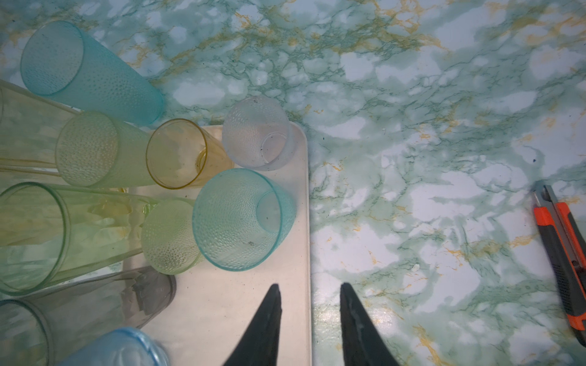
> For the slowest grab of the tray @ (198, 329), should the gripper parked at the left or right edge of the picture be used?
Right
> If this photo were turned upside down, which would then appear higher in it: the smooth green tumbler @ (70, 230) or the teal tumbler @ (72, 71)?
The smooth green tumbler
